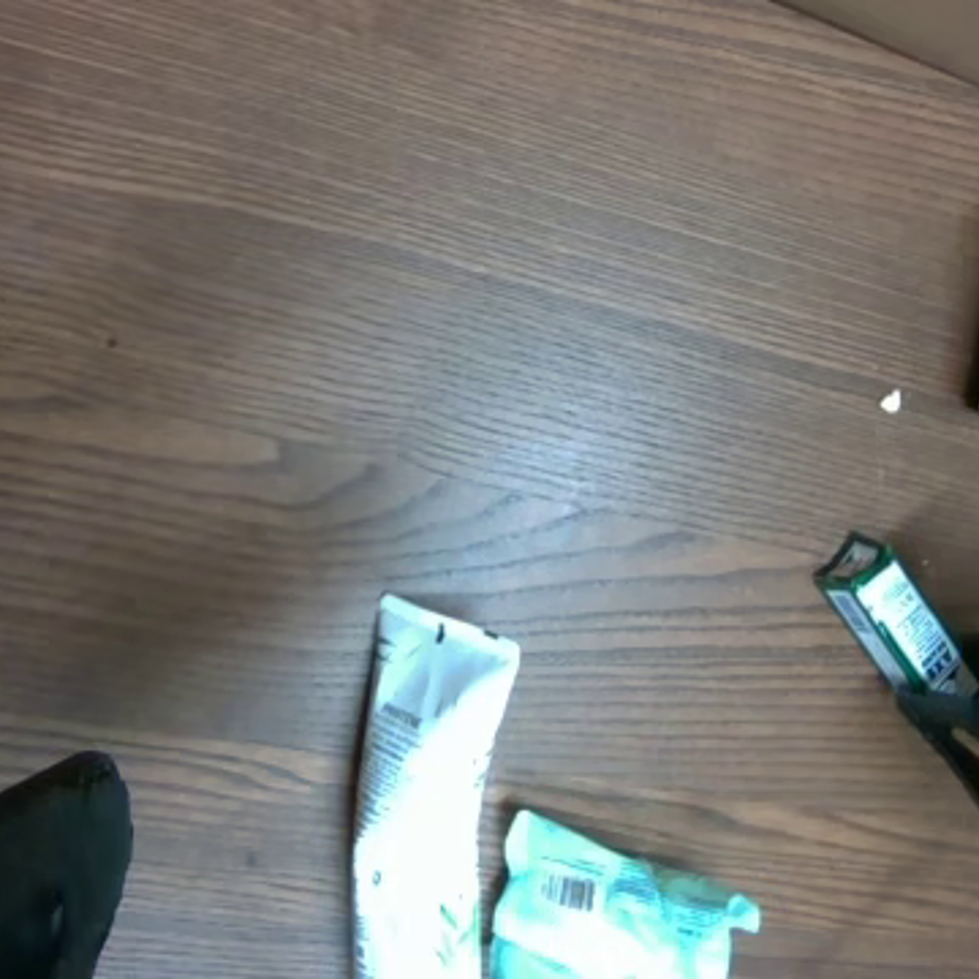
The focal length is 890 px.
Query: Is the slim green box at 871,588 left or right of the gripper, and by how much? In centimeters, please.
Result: I'd say 13.6cm to the right.
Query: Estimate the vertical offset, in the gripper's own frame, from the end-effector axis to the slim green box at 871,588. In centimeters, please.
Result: You'd move 14.7cm down.
